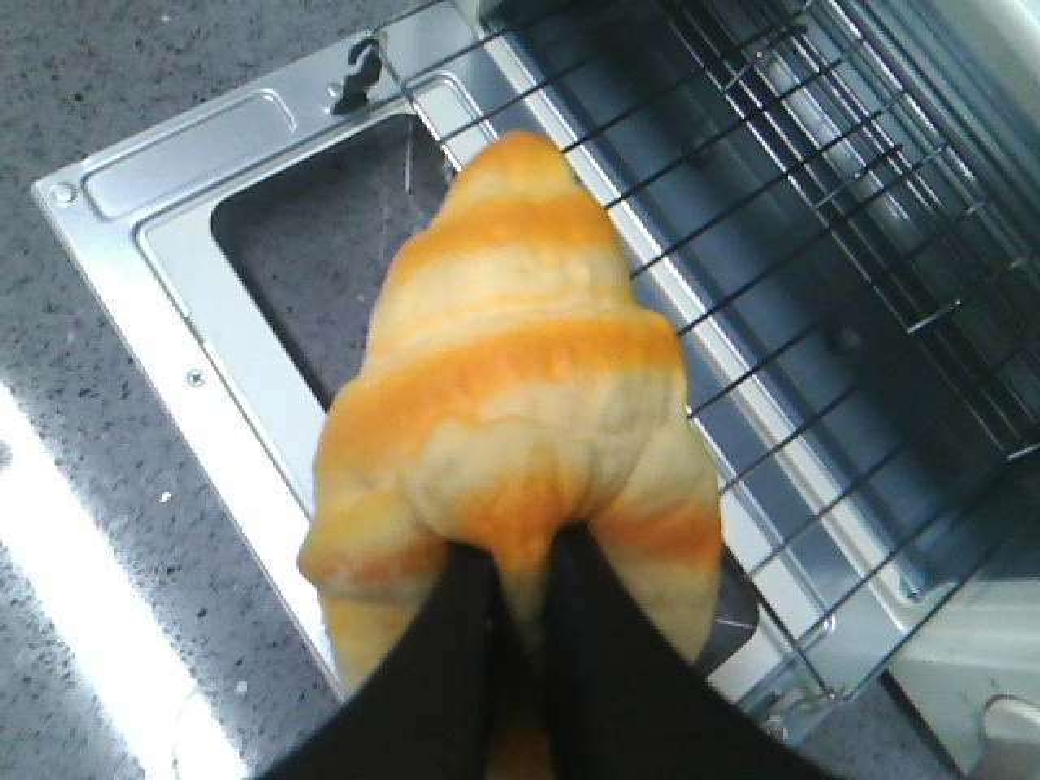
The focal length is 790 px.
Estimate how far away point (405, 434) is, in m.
0.11
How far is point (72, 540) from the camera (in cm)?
25.9
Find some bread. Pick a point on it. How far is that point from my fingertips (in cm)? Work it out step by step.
Where the fingertips would meet: pixel (530, 589), depth ≈ 11.7 cm
Bread: pixel (511, 410), depth ≈ 10.8 cm
Ahead = object depth − fingertip depth = 10.8 − 11.7 = -0.9 cm
Right of the fingertips ≈ -0.3 cm
Down from the fingertips ≈ -2.7 cm
Straight-line distance = √(ahead² + right² + down²) = √((-0.9)² + (-0.3)² + (-2.7)²) = 2.9 cm
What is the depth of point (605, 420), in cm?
11.2
